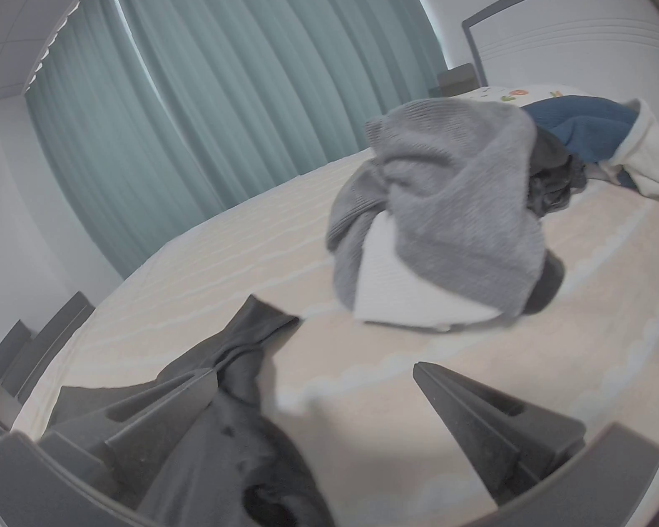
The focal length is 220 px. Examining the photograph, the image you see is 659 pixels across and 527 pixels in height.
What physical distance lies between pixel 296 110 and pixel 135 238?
176.5cm

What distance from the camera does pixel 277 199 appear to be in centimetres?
71.4

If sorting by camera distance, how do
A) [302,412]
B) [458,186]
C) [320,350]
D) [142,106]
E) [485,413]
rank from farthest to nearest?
[142,106], [320,350], [302,412], [458,186], [485,413]

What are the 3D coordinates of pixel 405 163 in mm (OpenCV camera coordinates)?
(59, -76, 153)

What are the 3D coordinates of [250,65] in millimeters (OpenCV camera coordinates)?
(-414, -1110, 887)

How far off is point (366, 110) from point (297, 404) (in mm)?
1385

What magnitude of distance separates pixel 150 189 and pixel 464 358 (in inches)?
76.16

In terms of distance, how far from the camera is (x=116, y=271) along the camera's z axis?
5.532 feet

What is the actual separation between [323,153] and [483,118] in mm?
1188

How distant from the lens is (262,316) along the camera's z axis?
0.612ft

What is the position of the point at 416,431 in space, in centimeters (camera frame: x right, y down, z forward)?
(4.7, 8.8, 9.3)

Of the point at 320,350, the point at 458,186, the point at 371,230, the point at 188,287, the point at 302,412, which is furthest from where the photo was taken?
the point at 188,287

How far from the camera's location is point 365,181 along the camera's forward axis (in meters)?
0.212

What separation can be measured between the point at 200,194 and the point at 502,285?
5.344 ft

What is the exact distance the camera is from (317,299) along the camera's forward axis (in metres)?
0.210

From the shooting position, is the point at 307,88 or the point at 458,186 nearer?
the point at 458,186

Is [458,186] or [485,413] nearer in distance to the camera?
[485,413]

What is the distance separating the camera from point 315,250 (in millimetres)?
294

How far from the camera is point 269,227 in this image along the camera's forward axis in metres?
0.471

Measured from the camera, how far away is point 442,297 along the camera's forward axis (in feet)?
0.389

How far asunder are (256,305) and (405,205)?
15.6 centimetres

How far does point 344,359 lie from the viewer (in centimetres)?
14.6
